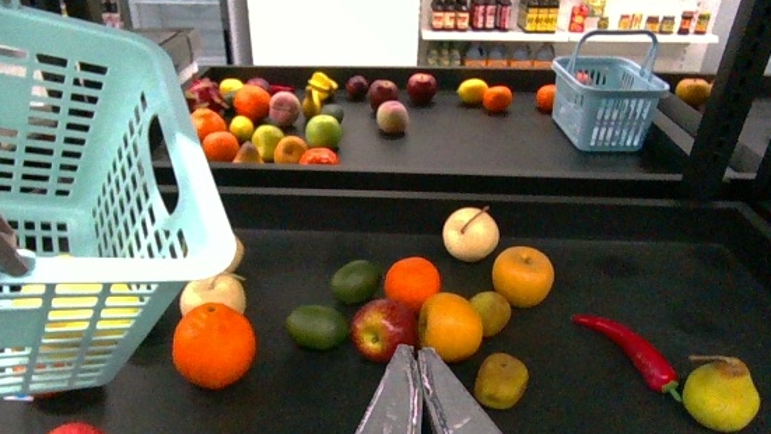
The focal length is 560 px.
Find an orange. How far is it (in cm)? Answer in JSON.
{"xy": [214, 346], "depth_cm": 63.3}
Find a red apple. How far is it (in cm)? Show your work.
Position in the image: (385, 329)
Edges: (354, 346), (411, 310)
Apparent size = sqrt((411 - 354)^2 + (346 - 310)^2) = 67 px
Physical size: about 8.4 cm
Distance from the camera = focal length * physical size / apparent size = 560 * 8.4 / 67 = 70.2 cm
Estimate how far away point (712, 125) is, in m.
0.918
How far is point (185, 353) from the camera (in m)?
0.636
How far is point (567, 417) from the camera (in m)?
0.631
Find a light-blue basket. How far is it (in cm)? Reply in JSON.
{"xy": [56, 179], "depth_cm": 54.6}
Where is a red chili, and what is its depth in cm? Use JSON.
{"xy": [631, 349], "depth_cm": 71.1}
